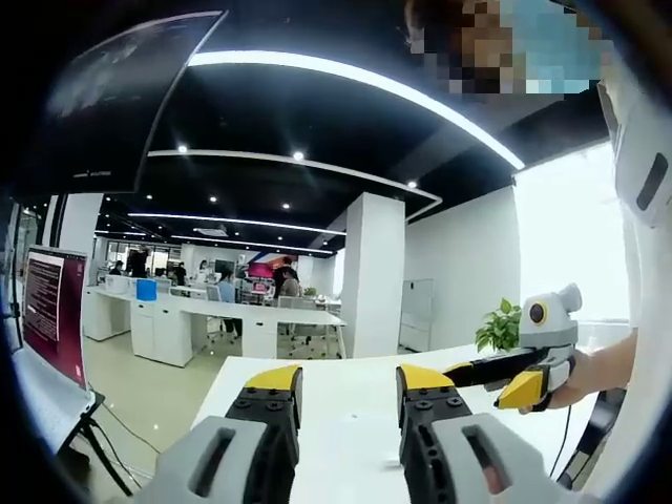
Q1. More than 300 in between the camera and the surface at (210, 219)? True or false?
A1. false

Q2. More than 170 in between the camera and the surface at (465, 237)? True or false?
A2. false

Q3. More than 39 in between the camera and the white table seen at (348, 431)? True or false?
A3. false

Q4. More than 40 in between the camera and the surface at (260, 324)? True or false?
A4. true

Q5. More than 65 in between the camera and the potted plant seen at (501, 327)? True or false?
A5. false

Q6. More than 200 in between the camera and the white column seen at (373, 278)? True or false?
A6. false

